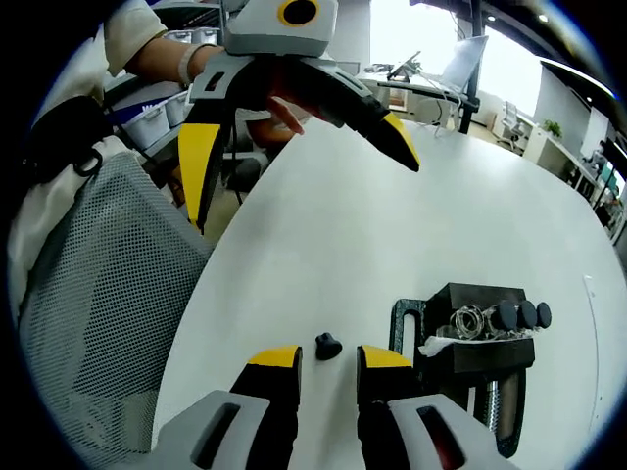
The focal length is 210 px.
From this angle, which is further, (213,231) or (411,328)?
(213,231)

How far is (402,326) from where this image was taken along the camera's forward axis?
0.14 m

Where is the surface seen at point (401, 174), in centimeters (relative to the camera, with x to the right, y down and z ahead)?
(11.2, -10.6, 27.1)

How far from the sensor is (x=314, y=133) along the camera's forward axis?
1.244 ft

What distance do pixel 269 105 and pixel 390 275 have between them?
202 millimetres

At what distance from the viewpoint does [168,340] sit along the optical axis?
0.16 meters

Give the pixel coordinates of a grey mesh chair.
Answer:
(109,283)

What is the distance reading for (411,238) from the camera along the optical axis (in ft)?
0.65

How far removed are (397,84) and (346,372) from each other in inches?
25.19

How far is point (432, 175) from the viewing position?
27.1 centimetres

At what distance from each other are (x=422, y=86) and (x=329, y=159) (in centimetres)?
41.0

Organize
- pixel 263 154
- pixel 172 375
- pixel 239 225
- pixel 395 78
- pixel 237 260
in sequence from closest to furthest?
pixel 172 375, pixel 237 260, pixel 239 225, pixel 395 78, pixel 263 154

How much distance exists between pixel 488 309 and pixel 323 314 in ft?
0.40

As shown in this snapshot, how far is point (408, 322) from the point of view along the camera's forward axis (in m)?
0.14

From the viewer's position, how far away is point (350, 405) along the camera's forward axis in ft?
0.37

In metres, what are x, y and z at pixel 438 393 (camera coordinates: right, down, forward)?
(0.071, 0.090, 0.091)

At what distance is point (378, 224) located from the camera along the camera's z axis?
0.21m

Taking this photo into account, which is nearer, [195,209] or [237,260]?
[195,209]
